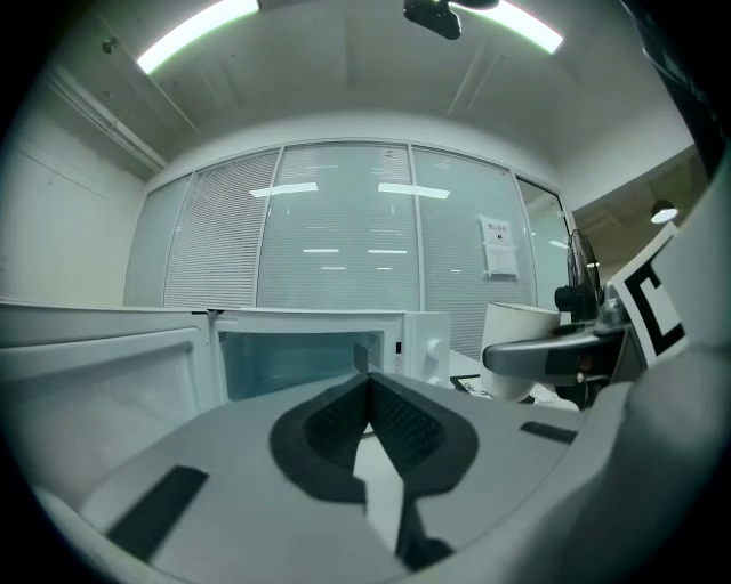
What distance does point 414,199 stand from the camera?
112.8 cm

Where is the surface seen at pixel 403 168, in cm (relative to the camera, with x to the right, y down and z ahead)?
(28.7, -95.8, 115.7)

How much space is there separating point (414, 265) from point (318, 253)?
0.62m

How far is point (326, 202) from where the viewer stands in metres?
1.10

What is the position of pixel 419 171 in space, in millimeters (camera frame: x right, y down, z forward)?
(414, -940, 1161)

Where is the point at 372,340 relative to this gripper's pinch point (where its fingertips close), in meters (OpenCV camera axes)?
(0.005, 0.051, 0.245)

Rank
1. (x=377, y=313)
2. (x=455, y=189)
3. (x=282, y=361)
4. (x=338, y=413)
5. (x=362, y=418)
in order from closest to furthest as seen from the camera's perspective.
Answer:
(x=338, y=413)
(x=362, y=418)
(x=377, y=313)
(x=282, y=361)
(x=455, y=189)

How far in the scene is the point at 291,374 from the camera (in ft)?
1.53

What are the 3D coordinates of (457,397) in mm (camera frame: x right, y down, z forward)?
(45, 53, 73)

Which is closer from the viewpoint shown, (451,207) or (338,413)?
(338,413)

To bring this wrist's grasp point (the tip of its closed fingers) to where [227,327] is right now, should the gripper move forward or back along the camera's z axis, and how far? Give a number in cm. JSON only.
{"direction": "forward", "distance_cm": 10.5}

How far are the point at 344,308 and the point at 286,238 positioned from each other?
2.011 ft

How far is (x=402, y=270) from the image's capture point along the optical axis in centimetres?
107.0

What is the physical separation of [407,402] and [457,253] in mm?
1234

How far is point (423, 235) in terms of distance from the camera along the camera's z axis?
110.0 cm

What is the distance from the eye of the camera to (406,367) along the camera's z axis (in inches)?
12.06

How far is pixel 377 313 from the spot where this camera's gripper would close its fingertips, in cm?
19.5

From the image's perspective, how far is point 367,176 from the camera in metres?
1.14

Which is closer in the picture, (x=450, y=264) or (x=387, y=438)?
(x=387, y=438)

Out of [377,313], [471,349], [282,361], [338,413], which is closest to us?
[338,413]

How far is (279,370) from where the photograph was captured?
45.6 centimetres

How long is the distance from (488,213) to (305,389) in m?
1.62

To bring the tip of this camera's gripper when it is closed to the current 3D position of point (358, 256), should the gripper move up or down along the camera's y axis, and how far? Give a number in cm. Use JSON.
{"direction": "up", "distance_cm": 27.5}

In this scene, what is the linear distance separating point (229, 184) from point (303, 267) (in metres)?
1.12

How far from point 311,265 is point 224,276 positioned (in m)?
0.68

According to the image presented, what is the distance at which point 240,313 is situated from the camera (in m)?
0.22
